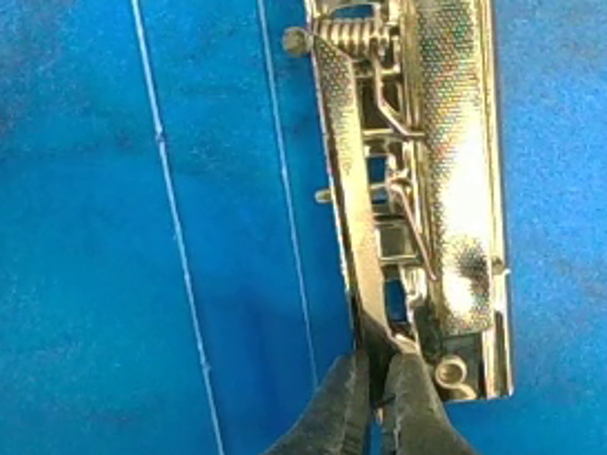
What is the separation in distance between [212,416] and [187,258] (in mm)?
29

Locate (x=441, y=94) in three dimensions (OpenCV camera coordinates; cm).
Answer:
(2.1, -2.0, 13.3)

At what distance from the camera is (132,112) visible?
0.140 meters

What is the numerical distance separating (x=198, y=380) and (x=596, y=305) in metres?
0.072

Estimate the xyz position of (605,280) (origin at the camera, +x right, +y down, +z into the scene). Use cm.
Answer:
(5.4, 1.0, 15.1)

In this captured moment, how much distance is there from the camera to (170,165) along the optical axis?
5.62 inches

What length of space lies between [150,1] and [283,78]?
0.074 ft

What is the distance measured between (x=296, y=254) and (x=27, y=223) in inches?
1.68

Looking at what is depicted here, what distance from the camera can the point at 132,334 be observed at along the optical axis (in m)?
0.151

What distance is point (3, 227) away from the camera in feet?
0.475

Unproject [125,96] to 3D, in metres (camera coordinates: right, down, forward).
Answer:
(-0.027, -0.020, 0.140)

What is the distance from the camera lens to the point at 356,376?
0.429 feet

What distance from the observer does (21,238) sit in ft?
0.478

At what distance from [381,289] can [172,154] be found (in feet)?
0.130

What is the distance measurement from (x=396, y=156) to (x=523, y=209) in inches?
1.02

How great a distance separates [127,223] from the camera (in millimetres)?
145

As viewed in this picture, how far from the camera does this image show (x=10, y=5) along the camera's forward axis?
0.135m

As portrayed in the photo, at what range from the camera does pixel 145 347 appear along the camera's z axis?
15.2cm
